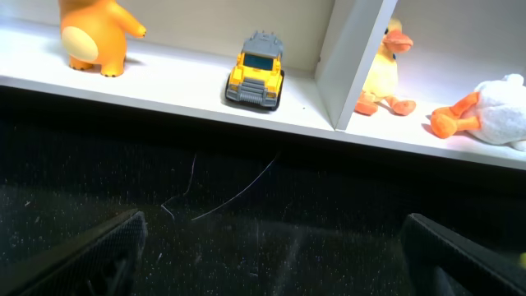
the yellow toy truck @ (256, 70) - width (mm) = 53
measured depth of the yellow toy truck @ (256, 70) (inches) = 11.3
